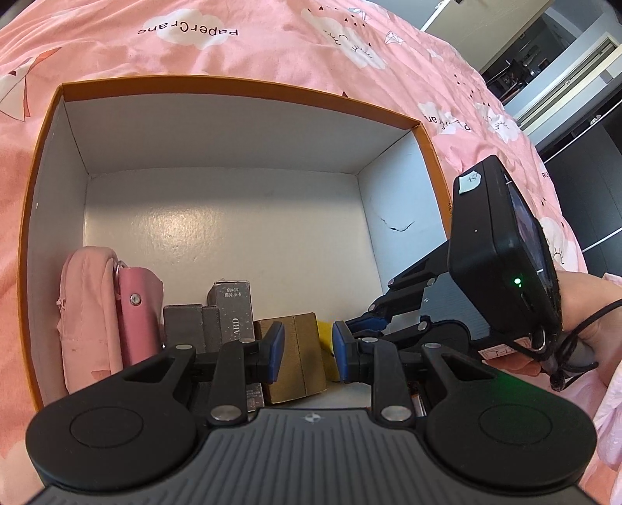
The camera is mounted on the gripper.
What is the depth value of the brown cardboard box at pixel (296, 357)? A rough figure will do.
Answer: 19 centimetres.
The pink printed sheet at pixel (272, 43) closer than the pink pouch at pixel (88, 311)? (Y/N)
Answer: N.
Less than 20 centimetres from the camera: is that where the pink case at pixel (138, 315) is? (Y/N)
Answer: Y.
the camera and the spot at (184, 155) more than 9 centimetres apart? (Y/N)
Answer: Y.
which one closer to camera, the box floor at pixel (222, 229) or the orange-rimmed box at pixel (241, 84)?
Answer: The orange-rimmed box.
The spot at (275, 463) — depth? A rough figure will do.
Answer: 5 centimetres.
Give the range difference of the spot at (259, 185) relative to the spot at (286, 94). A rough figure will do.
Answer: 9 centimetres.
